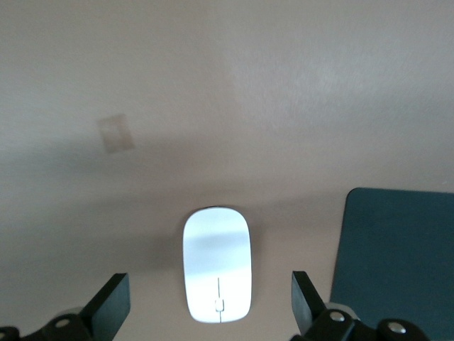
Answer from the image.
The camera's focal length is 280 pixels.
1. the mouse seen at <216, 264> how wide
0.059 m
